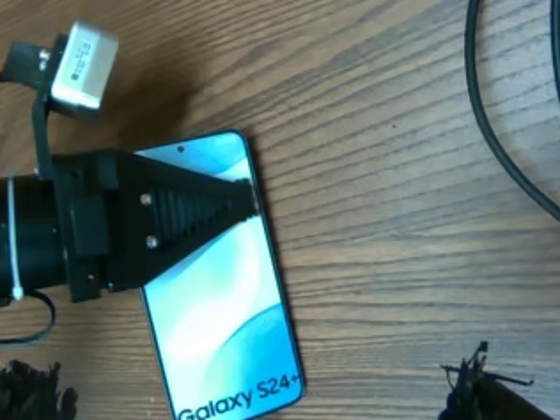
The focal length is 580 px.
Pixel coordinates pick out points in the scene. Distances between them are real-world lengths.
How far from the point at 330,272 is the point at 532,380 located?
111 mm

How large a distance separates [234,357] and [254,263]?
0.053 metres

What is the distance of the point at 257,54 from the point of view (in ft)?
1.079

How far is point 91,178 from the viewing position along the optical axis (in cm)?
25.9

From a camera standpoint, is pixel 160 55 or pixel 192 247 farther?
pixel 160 55

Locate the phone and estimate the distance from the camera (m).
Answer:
[218, 295], 0.322 m

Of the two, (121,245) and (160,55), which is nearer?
(121,245)

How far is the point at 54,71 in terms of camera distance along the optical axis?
0.863 feet

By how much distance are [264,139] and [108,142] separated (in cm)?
12.0

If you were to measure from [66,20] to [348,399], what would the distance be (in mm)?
311

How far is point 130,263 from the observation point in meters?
0.274

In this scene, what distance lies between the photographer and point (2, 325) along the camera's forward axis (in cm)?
44.9

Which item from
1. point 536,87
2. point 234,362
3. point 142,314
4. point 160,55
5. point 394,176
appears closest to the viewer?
point 536,87

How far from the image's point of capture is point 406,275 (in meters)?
0.304

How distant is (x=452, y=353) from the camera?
298 mm

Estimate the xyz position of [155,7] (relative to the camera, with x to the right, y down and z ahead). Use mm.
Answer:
(-80, -129, 357)

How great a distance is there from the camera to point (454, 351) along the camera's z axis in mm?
297

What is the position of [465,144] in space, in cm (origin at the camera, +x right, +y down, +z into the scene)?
(9.0, -3.2, 28.5)
